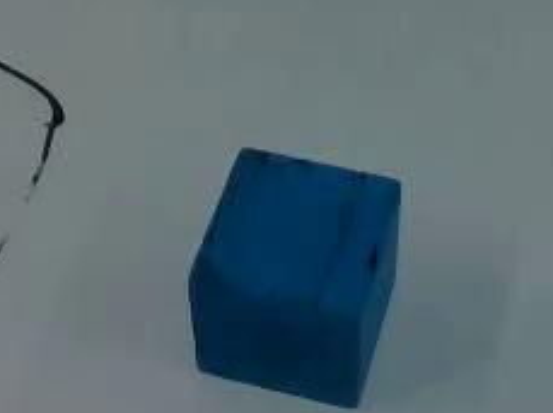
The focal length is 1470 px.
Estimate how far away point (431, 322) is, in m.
0.44
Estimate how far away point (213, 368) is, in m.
0.43
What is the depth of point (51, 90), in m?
0.50
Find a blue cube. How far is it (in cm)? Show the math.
Position in the image: (295, 276)
Edges: (266, 386), (319, 163)
Apparent size = √((319 - 266)² + (386 - 163)²) = 229 px
Real size ≈ 6.6 cm
Distance from the camera = focal length × real size / apparent size = 1470 × 6.6 / 229 = 42.4 cm
